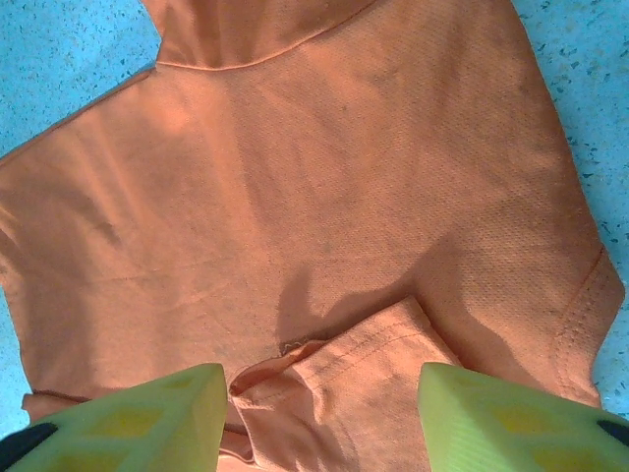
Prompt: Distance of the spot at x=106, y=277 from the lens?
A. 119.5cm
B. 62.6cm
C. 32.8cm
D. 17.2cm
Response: C

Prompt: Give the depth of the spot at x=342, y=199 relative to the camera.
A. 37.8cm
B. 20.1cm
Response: B

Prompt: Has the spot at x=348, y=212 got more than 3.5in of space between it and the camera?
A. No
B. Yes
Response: B

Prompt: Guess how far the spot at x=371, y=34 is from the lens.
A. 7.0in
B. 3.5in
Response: A

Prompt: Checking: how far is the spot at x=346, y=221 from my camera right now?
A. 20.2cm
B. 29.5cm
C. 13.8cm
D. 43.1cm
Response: A

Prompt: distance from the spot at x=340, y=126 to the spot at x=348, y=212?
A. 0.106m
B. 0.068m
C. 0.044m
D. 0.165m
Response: C

